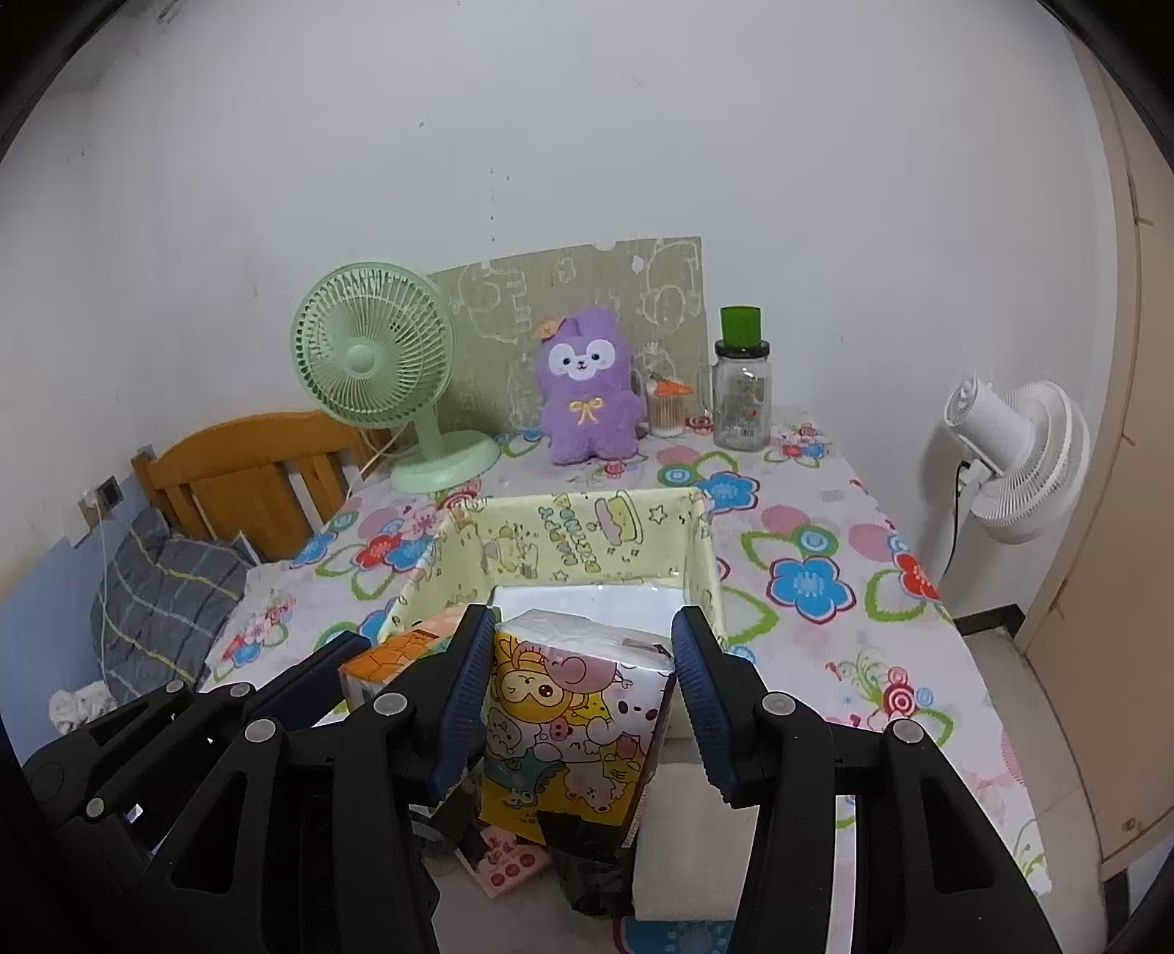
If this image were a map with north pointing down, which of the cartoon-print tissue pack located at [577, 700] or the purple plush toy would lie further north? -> the cartoon-print tissue pack
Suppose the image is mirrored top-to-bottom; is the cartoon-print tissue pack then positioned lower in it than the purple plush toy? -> no
